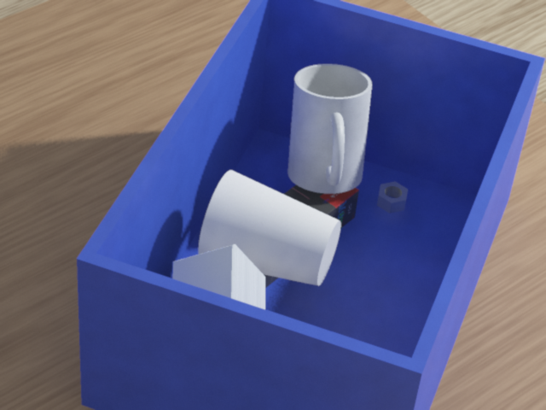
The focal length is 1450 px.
Along the viewing direction, how far away is the cup at pixel (270, 230) (meters)? Roughly is fine. Leave out the unit. -> 1.2
Along the viewing direction, how far away is the mug at pixel (328, 128) (meters)? Roughly is fine. Leave out the unit. -> 1.2
Along the viewing direction, how far away is the nut at pixel (393, 192) (meters)? Roughly is fine. Leave out the unit. -> 1.3
Along the viewing direction, how far away is point (165, 165) (meters)? Roughly is fine. Leave out the unit. -> 1.1
